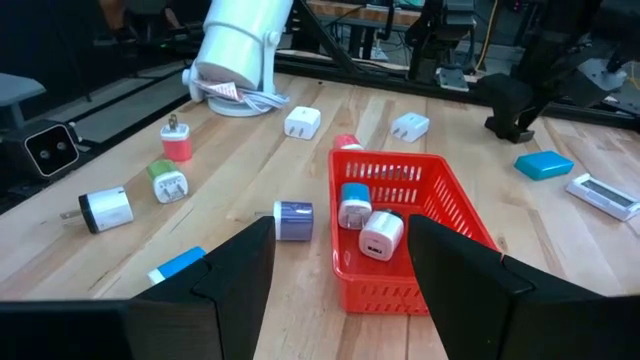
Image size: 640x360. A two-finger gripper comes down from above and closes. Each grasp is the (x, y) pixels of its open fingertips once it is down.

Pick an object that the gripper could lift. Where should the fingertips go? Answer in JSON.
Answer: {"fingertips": [[153, 148], [200, 141]]}

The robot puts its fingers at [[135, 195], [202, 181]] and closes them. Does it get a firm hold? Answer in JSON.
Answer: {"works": true}

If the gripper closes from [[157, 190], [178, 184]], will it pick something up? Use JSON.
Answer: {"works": false, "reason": "too_narrow"}

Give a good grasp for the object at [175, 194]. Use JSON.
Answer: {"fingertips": [[141, 194], [192, 180]]}

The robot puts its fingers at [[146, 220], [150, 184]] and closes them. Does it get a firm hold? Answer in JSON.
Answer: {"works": false, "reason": "slips"}

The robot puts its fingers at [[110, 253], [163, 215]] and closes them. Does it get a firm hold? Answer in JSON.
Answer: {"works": false, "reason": "misses"}

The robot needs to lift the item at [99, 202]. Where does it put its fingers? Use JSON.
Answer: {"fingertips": [[79, 235], [133, 201]]}

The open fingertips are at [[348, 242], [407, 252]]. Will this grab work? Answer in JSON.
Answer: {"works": true}

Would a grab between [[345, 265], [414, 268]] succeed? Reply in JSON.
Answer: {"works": false, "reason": "slips"}

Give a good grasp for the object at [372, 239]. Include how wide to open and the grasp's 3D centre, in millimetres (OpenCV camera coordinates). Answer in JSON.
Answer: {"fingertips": [[349, 234], [409, 251]], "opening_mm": 53, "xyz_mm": [53, 58, 285]}

